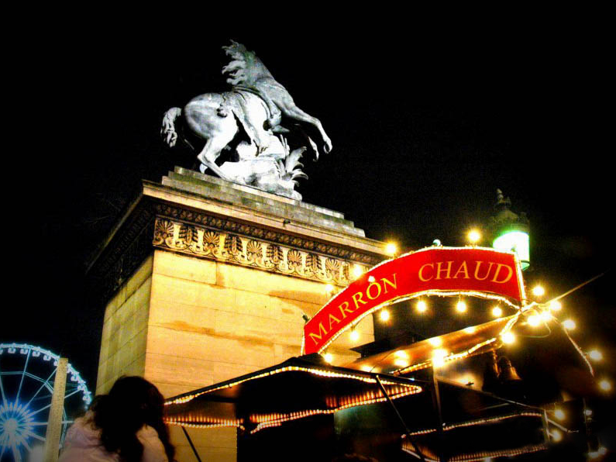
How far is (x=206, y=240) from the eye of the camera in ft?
33.2

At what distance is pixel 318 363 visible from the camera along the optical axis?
244 inches

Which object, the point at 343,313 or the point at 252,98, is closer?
the point at 343,313

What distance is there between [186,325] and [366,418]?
10.4ft

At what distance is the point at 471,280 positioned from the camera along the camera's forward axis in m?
7.87

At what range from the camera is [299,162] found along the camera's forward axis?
44.8ft

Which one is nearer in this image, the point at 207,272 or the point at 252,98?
the point at 207,272

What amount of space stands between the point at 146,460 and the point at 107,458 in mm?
264

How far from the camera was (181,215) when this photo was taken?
9.98m

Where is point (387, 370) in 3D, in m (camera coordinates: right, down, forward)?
(0.99, 1.76, 7.20)

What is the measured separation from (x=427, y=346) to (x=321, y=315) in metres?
1.93

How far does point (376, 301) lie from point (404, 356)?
117 cm

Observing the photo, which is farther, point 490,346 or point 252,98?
point 252,98

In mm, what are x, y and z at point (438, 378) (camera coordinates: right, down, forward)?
(1601, 1818, 7066)

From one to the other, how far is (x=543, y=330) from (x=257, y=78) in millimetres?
9128

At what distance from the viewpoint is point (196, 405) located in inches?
294

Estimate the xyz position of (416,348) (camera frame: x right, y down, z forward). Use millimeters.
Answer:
(1473, 1597, 7797)

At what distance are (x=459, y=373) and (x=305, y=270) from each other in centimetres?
561

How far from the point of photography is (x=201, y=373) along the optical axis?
8.85m

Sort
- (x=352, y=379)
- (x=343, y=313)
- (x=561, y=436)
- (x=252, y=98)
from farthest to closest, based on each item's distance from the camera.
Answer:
(x=252, y=98)
(x=561, y=436)
(x=343, y=313)
(x=352, y=379)

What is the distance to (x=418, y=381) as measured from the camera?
255 inches

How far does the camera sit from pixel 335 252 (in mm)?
11512

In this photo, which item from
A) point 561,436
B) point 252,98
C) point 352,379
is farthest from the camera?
point 252,98
